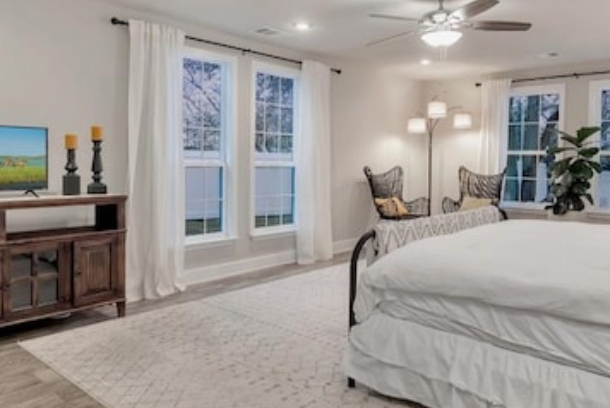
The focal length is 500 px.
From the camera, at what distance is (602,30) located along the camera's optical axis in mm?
4374

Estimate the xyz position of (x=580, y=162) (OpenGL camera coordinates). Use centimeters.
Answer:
(328, 50, -559)

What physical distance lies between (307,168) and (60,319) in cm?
289

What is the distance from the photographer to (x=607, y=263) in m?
2.24

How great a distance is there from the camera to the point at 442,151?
7.57 metres

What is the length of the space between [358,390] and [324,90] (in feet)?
13.1

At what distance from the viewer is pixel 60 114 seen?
13.5ft

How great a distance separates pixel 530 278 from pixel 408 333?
2.19 ft

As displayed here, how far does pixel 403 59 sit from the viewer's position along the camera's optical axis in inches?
240

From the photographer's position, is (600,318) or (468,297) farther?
(468,297)

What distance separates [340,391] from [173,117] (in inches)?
118

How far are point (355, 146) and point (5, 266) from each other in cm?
424

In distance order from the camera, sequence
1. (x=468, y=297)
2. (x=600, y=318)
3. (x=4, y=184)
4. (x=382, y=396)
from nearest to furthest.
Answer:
(x=600, y=318), (x=468, y=297), (x=382, y=396), (x=4, y=184)

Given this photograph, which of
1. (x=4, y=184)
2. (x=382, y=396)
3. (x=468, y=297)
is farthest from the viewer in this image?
(x=4, y=184)

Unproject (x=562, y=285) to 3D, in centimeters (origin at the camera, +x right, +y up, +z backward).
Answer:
(105, -33, -194)

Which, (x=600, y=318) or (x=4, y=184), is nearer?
(x=600, y=318)

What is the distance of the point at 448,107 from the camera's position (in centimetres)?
740

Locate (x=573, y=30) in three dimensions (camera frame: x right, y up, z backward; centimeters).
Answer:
(257, 167, -441)

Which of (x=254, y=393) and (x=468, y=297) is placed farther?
(x=254, y=393)

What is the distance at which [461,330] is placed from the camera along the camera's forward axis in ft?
7.44

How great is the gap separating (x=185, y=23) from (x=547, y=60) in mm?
4268

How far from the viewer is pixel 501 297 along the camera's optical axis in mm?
2087

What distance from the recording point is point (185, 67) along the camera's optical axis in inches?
198
